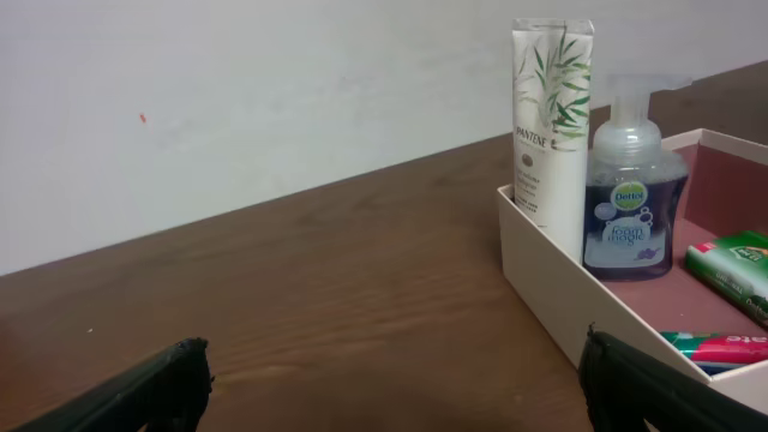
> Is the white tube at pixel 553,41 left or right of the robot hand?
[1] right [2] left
[1] right
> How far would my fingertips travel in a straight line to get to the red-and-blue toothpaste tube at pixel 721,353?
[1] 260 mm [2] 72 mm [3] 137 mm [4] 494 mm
[1] 260 mm
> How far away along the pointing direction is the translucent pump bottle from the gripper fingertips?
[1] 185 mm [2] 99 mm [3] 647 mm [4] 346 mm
[1] 185 mm
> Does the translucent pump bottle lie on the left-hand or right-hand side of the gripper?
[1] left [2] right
[2] right
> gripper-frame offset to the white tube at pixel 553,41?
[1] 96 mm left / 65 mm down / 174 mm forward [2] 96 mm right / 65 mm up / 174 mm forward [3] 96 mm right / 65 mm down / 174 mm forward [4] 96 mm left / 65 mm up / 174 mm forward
[2] 96 mm right / 65 mm up / 174 mm forward
